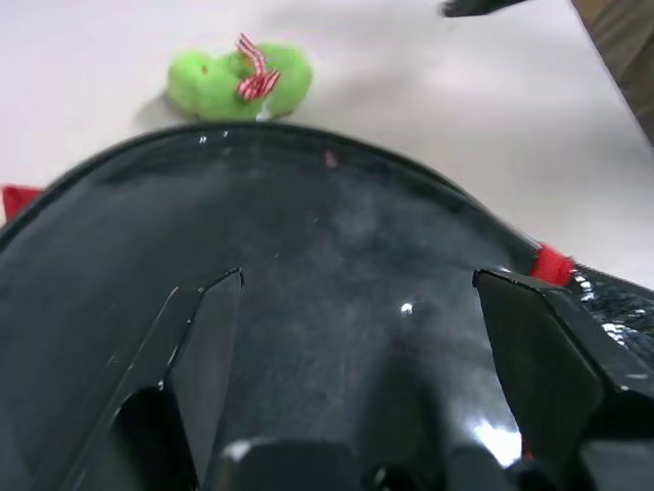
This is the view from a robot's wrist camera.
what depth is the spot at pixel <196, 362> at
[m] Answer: 0.068
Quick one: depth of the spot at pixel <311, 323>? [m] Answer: 0.123
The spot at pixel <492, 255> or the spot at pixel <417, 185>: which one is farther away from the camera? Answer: spot at pixel <417, 185>
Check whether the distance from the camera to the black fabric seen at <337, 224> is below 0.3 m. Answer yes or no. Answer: yes
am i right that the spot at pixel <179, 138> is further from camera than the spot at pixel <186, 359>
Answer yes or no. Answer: yes
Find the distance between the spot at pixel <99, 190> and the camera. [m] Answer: 0.146
